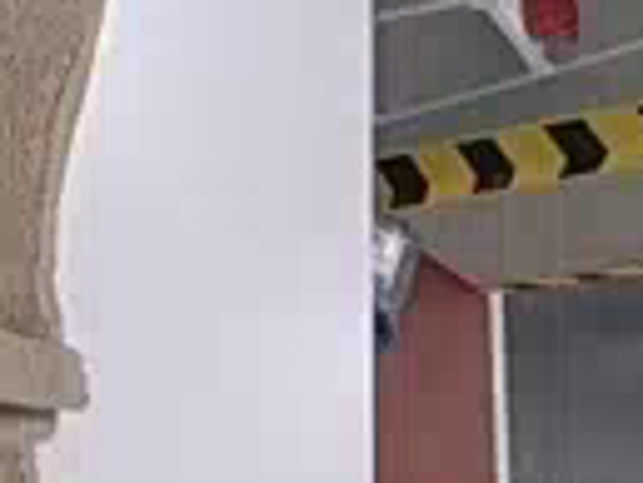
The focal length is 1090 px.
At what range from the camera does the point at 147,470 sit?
0.322 meters

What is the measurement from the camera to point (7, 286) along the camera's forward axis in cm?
25.7

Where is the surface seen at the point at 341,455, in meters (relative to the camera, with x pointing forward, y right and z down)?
(0.423, 0.008, 0.084)

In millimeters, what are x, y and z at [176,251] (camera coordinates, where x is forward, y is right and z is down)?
(352, -46, 3)

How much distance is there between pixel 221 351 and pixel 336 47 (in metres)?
0.166

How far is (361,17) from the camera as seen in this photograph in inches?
19.74

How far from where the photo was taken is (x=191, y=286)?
1.169 feet

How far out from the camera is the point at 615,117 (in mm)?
2059

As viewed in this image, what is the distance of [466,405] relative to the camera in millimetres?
2857

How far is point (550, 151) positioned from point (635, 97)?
0.636 feet

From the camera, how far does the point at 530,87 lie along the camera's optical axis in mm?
2144

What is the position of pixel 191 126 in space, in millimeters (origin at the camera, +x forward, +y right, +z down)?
(371, -43, -39)

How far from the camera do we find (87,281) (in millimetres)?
313

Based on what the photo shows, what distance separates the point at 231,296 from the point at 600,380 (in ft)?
12.696

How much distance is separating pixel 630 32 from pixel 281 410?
6.065ft

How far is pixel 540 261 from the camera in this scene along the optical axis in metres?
2.643

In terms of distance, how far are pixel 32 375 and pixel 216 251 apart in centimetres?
12.7
